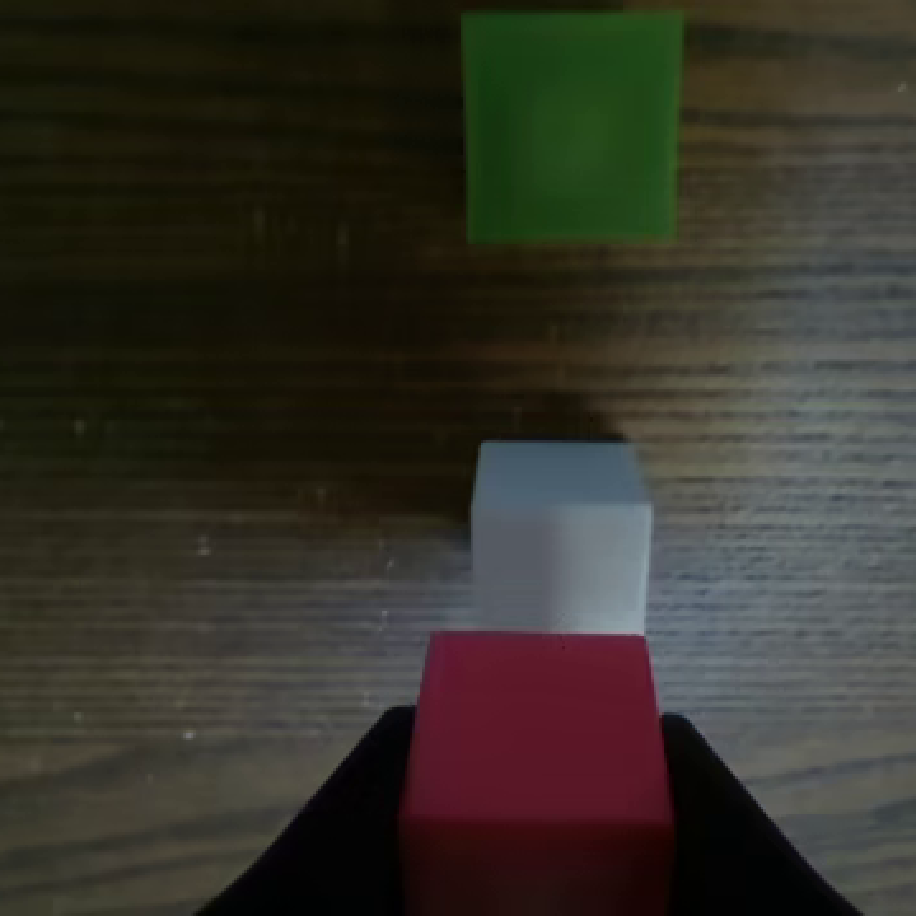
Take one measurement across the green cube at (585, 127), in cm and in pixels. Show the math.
Actual size: about 2.5 cm
Edge pixels: (464, 127), (678, 127)
Apparent size = 678 - 464 = 214 px
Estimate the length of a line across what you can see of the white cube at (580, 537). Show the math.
Actual size: about 2.6 cm
Edge pixels: (471, 535), (651, 539)
Apparent size = sqrt((651 - 471)^2 + (539 - 535)^2) = 180 px
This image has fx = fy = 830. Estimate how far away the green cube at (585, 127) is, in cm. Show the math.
Depth = focal length * actual size / apparent size = 830 * 2.5 / 214 = 9.7 cm
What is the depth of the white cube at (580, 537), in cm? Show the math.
Depth = focal length * actual size / apparent size = 830 * 2.6 / 180 = 12.0 cm
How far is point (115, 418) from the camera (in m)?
0.137
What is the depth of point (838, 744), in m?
0.162
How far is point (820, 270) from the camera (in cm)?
13.0
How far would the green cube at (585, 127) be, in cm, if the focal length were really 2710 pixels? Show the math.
Depth = focal length * actual size / apparent size = 2710 * 2.5 / 214 = 31.7 cm
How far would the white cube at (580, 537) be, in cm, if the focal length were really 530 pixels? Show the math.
Depth = focal length * actual size / apparent size = 530 * 2.6 / 180 = 7.7 cm
